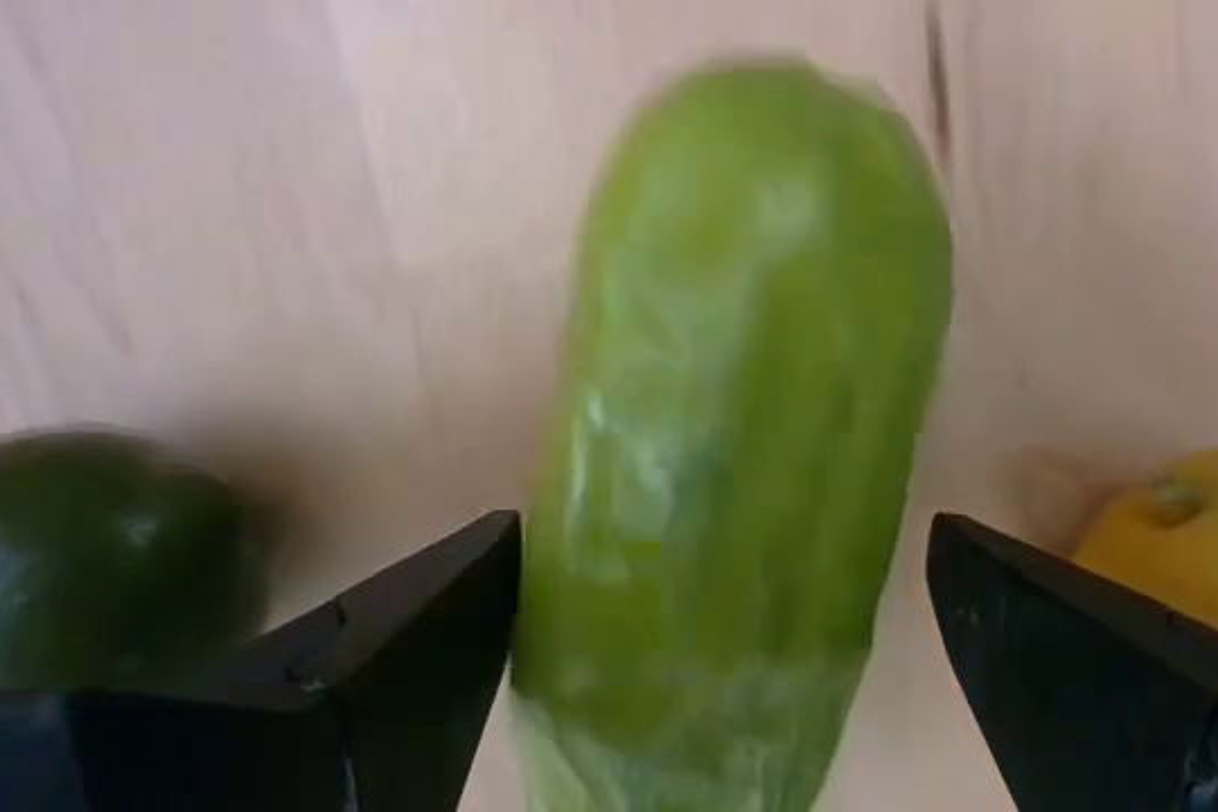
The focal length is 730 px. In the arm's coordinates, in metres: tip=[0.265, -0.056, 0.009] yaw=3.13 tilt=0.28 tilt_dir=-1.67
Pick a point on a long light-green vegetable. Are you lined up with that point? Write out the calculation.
Long light-green vegetable: pixel (729, 407)
Going straight down, the gripper lands at: (735, 540)
Offset right in the image ≈ -0.004 m
Offset up in the image ≈ 0.022 m
Image right, in the arm's axes = (cos(yaw), sin(yaw)) = (cos(3.13), sin(3.13)) = (-1.000, 0.012)
Image up, in the arm's axes = (-sin(yaw), cos(yaw)) = (-0.012, -1.000)
Move = offset right × image right + offset up × image up = -0.004 × (-1.000, 0.012) + 0.022 × (-0.012, -1.000) = (0.004, -0.022) m
New position = tip + move = (0.265, -0.056) + (0.004, -0.022) = (0.269, -0.078) m
Distance to move = √(0.004² + (-0.022)²) = 0.022 m
Lined up (within 0.02 m)? 0.022 ≥ 0.02, so no
